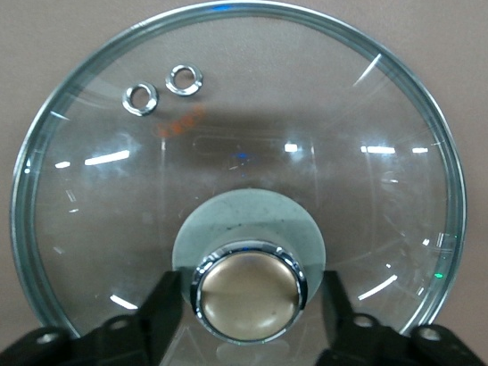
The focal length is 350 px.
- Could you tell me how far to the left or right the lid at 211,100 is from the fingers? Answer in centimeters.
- Approximately 2.1 centimeters left.
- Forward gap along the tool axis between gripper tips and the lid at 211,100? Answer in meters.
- That'd be 0.021 meters.
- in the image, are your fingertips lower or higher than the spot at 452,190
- In the image, the fingertips appear lower than the spot at 452,190.
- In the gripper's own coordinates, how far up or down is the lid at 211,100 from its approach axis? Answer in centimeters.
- Shift 8.9 centimeters up.
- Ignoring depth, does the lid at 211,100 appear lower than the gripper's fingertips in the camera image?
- No.
